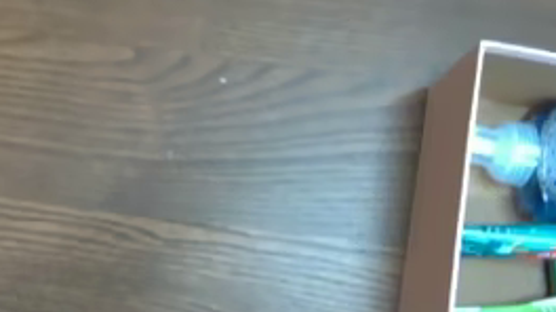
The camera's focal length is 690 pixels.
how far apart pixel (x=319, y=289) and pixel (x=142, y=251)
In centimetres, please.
12.4 centimetres.

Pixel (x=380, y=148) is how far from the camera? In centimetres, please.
50.1 centimetres.

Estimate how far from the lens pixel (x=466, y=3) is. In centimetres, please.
52.7 centimetres.

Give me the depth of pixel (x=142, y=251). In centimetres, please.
47.3 centimetres.

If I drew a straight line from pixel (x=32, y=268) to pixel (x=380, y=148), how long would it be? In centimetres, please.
25.7 centimetres.

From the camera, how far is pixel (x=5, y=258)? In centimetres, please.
46.3 centimetres.

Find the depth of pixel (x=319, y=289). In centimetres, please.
47.9 centimetres.

